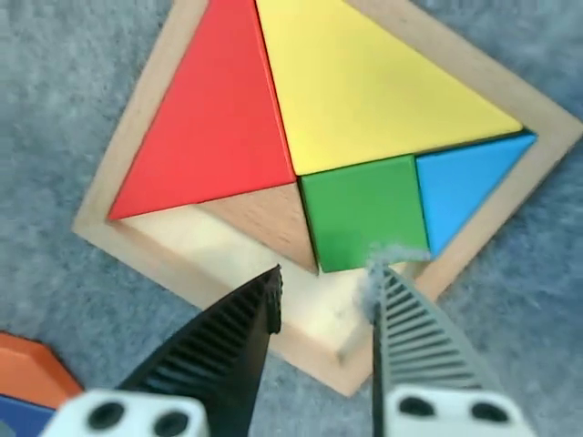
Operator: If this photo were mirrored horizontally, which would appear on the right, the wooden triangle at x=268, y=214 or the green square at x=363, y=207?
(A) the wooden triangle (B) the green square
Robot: A
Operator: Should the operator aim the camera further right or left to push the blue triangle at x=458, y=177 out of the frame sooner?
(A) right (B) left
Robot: B
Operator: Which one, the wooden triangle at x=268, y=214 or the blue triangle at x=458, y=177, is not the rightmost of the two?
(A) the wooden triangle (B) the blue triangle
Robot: A
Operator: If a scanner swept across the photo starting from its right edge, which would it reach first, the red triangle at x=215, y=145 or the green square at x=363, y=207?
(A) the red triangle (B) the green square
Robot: B
